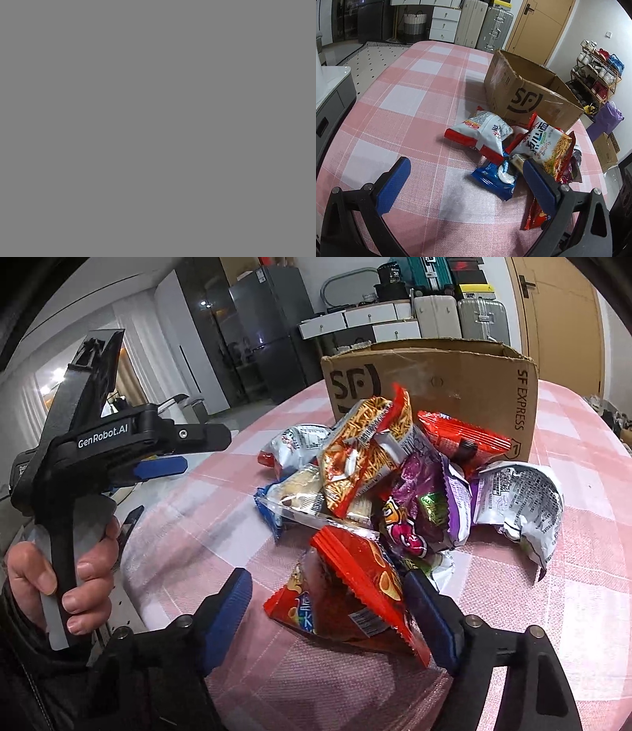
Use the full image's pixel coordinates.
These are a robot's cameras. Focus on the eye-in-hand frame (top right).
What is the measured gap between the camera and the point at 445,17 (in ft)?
4.343

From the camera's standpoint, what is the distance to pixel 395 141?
19.6cm

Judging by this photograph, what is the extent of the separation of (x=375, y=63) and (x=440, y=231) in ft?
5.389

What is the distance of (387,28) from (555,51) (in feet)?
11.016

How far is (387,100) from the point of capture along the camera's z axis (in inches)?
9.47

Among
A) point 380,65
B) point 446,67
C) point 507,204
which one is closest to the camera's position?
point 507,204

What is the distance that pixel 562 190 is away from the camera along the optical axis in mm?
73

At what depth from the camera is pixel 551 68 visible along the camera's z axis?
8.182 ft

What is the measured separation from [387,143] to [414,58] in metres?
0.327

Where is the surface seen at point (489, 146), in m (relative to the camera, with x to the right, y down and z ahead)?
(0.022, 0.026, 0.194)

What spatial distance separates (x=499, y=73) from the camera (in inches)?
10.61

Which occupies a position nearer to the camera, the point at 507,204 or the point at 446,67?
the point at 507,204

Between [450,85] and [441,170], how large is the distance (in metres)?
0.222

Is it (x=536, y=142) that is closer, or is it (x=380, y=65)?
(x=536, y=142)

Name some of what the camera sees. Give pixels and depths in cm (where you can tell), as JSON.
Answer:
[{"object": "open cardboard box", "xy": [527, 91], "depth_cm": 21.6}, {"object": "blue cookie pack", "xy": [496, 179], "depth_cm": 18.1}, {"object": "noodle snack bag", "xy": [547, 144], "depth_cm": 18.8}, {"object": "white-and-red bag", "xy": [483, 133], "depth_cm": 19.4}, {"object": "pink checked tablecloth", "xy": [409, 118], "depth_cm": 23.3}, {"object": "white cabinet", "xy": [320, 105]}]

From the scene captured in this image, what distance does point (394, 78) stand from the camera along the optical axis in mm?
291

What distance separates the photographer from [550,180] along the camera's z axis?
87mm

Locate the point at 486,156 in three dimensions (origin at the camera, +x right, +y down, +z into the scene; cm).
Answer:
(1.9, 4.2, 20.1)
